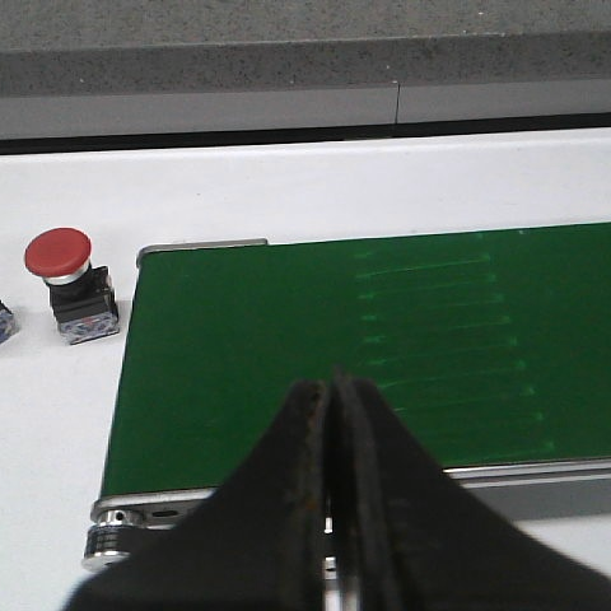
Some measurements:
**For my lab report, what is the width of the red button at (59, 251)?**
approx. 37mm

